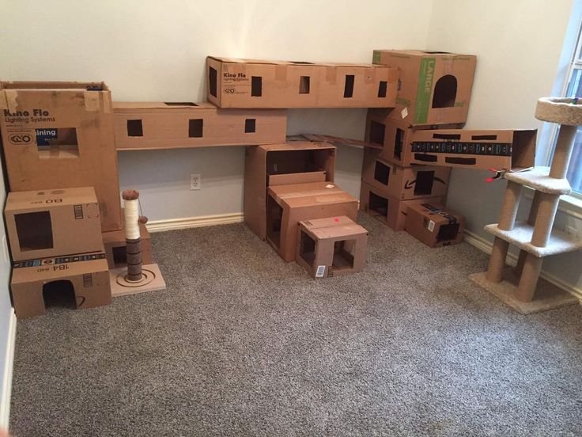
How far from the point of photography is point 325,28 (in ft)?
10.3

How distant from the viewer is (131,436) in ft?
5.20

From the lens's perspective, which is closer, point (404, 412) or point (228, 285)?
point (404, 412)

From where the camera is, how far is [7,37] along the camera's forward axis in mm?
2457

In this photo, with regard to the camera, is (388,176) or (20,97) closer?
(20,97)

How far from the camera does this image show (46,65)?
8.46 feet

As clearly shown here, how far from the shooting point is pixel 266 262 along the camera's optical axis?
2814mm

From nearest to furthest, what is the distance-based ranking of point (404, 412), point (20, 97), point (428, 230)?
point (404, 412) < point (20, 97) < point (428, 230)

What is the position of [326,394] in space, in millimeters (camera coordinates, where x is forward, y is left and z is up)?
(1825, -138, -675)

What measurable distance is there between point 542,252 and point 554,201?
0.25 metres

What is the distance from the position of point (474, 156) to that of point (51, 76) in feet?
7.90

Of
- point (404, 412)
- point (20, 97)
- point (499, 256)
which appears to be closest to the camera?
point (404, 412)

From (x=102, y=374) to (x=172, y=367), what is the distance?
0.27 metres

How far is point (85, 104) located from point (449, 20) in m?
2.43

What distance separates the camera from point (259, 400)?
177 centimetres

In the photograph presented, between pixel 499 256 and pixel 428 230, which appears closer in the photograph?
pixel 499 256

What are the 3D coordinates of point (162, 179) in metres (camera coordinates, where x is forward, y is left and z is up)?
(3.06, 0.83, 0.25)

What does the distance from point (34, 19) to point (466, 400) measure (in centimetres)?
274

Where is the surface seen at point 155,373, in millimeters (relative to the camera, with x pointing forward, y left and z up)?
(1875, 535, -610)

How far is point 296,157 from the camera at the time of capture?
3326mm

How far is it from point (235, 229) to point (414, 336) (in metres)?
1.48

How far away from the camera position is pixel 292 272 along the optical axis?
107 inches

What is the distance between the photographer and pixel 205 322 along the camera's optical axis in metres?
2.22
